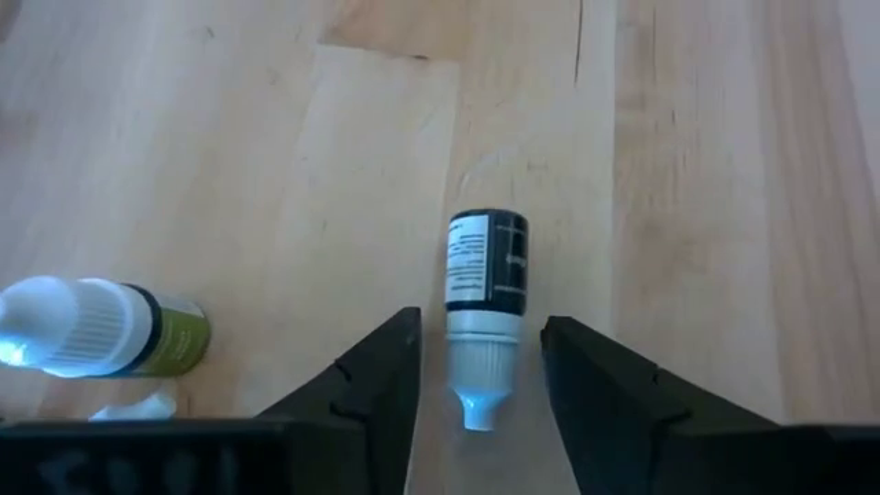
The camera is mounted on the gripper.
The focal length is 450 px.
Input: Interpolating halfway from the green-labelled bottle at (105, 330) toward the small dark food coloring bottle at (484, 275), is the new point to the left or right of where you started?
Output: right
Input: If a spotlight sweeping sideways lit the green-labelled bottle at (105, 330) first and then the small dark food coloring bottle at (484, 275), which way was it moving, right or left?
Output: right
